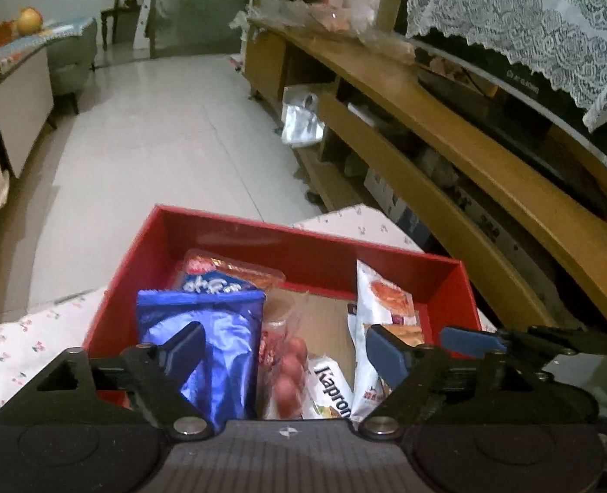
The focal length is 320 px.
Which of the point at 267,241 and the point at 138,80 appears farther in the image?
the point at 138,80

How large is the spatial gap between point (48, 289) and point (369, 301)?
2.215ft

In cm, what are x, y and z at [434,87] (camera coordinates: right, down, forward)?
(26.9, -32.6, 57.0)

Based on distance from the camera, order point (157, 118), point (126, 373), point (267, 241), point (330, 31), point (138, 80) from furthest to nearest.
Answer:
1. point (138, 80)
2. point (157, 118)
3. point (330, 31)
4. point (267, 241)
5. point (126, 373)

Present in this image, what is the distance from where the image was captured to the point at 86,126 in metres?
1.053

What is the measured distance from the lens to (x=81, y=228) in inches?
26.96

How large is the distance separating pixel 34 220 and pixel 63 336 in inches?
27.41

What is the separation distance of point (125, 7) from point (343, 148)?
3.093 metres

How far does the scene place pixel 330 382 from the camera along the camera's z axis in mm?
232

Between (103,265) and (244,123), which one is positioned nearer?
(103,265)

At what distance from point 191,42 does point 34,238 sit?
6.918 feet

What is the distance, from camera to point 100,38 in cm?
216.5

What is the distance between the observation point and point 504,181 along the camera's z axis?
13.09 inches

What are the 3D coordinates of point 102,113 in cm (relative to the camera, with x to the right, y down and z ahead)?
(-88.2, -59.7, 115.3)

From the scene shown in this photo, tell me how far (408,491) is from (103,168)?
109.2 centimetres

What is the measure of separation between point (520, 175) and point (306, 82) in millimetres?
852

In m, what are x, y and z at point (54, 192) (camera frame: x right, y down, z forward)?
(-0.739, -0.170, 0.752)

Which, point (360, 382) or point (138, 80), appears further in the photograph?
point (138, 80)

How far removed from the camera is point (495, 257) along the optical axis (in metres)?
0.354

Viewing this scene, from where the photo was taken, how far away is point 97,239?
2.198 ft

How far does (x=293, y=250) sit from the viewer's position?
0.279m

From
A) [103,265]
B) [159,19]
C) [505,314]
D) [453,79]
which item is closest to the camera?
[505,314]

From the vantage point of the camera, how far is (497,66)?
0.473m
